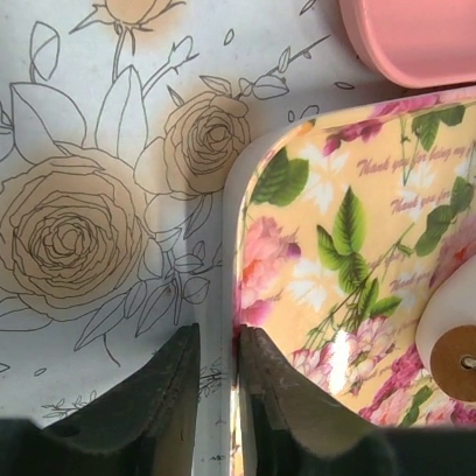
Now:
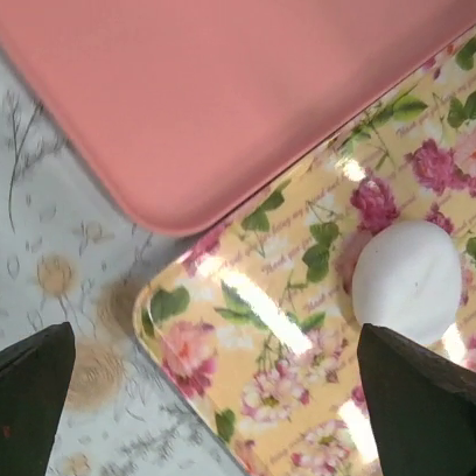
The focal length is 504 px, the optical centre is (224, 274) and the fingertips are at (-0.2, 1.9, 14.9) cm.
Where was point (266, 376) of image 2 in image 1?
[306, 357]
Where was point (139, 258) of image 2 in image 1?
[282, 68]
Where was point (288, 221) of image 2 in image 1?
[448, 153]
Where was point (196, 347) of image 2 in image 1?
[263, 273]
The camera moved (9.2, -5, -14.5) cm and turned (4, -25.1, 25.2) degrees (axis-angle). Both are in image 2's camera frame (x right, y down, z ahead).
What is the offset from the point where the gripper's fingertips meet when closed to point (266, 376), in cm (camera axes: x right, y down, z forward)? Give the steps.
Match in image 1: (306, 357)
Lens distortion: small
Corrected for the turn = (306, 357) rotated by (-4, 25.1, -25.2) degrees = (609, 306)
Disparity in x = 609 − 266 = 343 px
Pixels from centre = 609 − 224 = 385 px
Depth = (focal length × move right − pixels from centre × move ahead) ÷ disparity = (504 × 9.2 − 385 × (-14.5)) ÷ 343 = (4636.8 − (-5582.5)) ÷ 343 = 10219.3 ÷ 343 = 29.8 cm
Right of the camera = (x − centre x) × depth ÷ focal length = (266 − 224) × 29.8 ÷ 504 = 2.5 cm
Down from the camera = (y − centre y) × depth ÷ focal length = (376 − 274) × 29.8 ÷ 504 = 6.0 cm
From the fingertips = (right, down, depth) − fingertips = (2.5, 6.0, 29.8) − (-0.2, 1.9, 14.9) = (2.7, 4.1, 14.9) cm
Between the fingers? no
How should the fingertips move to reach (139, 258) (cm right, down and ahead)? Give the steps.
Match in image 1: (282, 68)
Lens distortion: small
Corrected for the turn = (282, 68) rotated by (-4, 25.1, -25.2) degrees = (418, 30)
Disparity in x = 418 − 139 = 279 px
Pixels from centre = 418 − 224 = 194 px
Depth = (focal length × move right − pixels from centre × move ahead) ÷ disparity = (504 × 9.2 − 194 × (-14.5)) ÷ 279 = (4636.8 − (-2813)) ÷ 279 = 7449.8 ÷ 279 = 26.7 cm
Right of the camera = (x − centre x) × depth ÷ focal length = (139 − 224) × 26.7 ÷ 504 = -4.5 cm
Down from the camera = (y − centre y) × depth ÷ focal length = (258 − 274) × 26.7 ÷ 504 = -0.8 cm
From the fingertips = (right, down, depth) − fingertips = (-4.5, -0.8, 26.7) − (-0.2, 1.9, 14.9) = (-4.3, -2.7, 11.8) cm
Between the fingers? no
